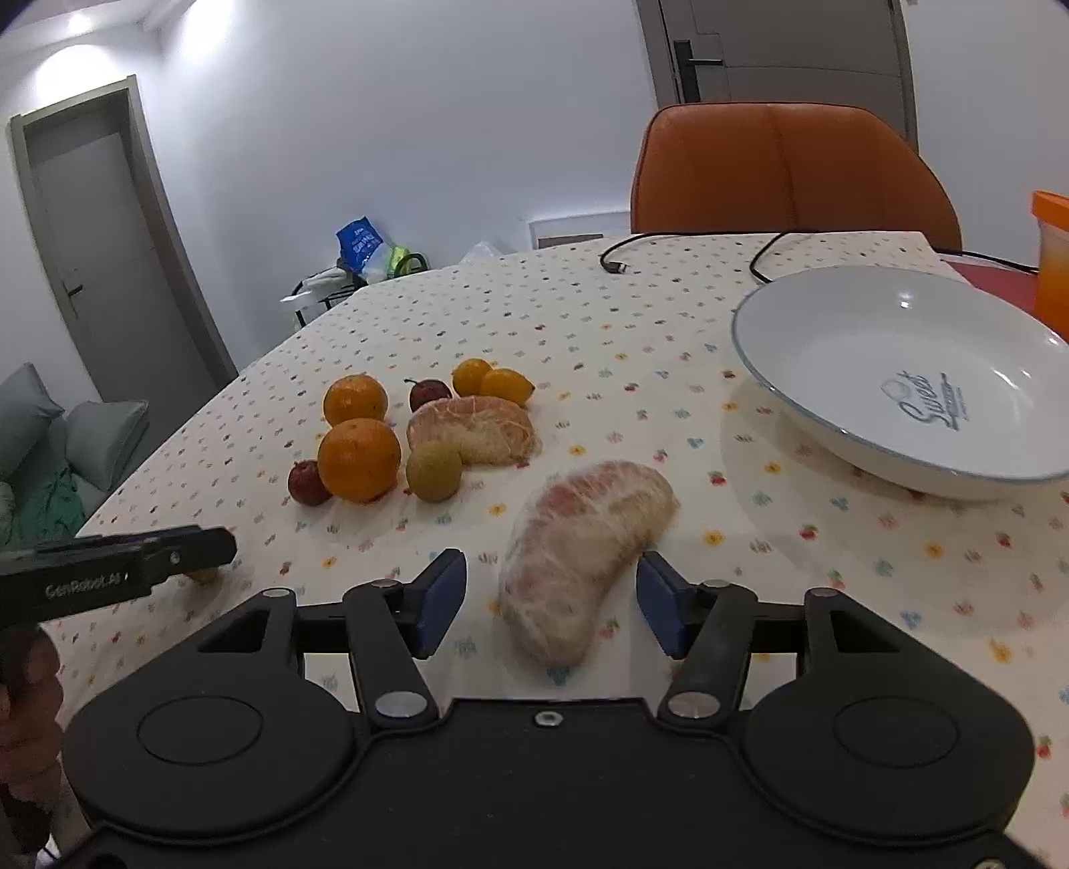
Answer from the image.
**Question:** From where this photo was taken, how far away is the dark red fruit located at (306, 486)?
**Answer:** about 23.3 centimeters

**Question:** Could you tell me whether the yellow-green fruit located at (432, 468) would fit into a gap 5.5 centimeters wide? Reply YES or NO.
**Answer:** YES

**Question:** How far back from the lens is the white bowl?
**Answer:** about 21.2 centimeters

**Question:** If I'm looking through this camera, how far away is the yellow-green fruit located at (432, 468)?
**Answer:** about 21.6 centimeters

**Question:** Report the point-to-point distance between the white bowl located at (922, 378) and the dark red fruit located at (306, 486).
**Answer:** about 32.9 centimeters

